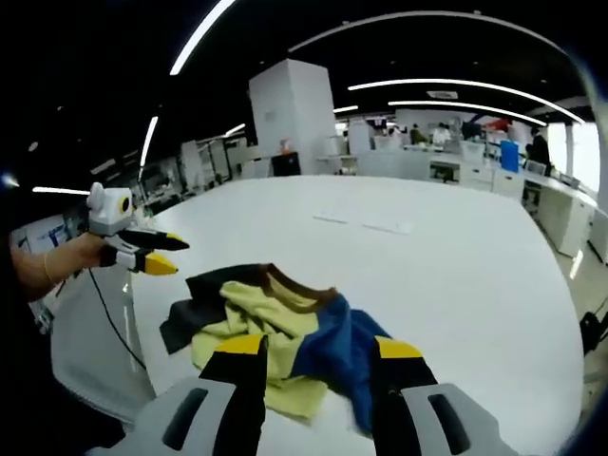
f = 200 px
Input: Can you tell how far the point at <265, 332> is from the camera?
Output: approx. 0.24 m
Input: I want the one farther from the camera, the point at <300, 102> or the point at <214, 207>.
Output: the point at <300, 102>
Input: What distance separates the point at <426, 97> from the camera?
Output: approx. 4.04 m
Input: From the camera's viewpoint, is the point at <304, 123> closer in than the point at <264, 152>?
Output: yes
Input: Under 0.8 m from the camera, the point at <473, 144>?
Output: no
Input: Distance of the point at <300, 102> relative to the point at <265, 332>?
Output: approx. 3.39 m
